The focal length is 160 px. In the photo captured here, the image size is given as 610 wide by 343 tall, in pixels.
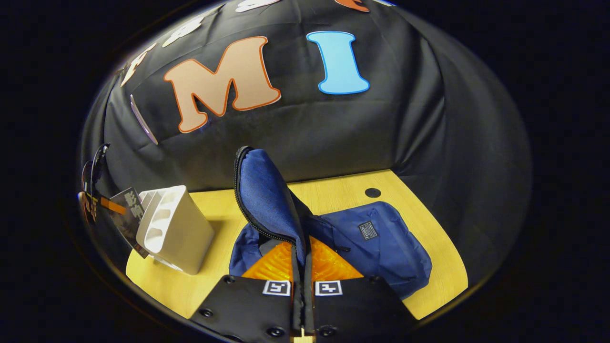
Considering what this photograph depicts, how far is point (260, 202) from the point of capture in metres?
0.112

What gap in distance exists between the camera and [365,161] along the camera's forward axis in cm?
51.4

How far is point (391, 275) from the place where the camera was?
181 mm

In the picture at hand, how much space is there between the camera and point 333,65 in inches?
12.11

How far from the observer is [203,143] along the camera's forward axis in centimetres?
41.1

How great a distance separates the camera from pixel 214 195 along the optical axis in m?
0.563

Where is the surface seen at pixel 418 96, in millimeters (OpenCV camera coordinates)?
(384, -304, 339)

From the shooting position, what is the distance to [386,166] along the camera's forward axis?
1.761ft

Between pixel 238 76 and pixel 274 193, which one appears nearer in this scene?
pixel 274 193

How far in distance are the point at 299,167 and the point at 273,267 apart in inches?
17.24

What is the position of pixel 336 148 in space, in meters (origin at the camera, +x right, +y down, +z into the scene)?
(0.099, -0.099, 0.474)

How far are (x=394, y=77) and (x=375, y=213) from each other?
46.6cm

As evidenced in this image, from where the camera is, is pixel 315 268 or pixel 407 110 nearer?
pixel 315 268

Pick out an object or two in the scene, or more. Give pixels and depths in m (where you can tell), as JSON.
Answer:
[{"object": "yellow wooden table", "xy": [333, 190], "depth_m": 0.486}, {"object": "held book", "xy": [132, 226]}, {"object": "bookshelf", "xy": [183, 233], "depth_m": 0.236}]

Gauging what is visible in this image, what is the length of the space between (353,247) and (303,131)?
1.195ft

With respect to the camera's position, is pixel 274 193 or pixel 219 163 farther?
pixel 219 163

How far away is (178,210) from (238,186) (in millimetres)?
269

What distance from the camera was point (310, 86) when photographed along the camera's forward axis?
1.138 ft
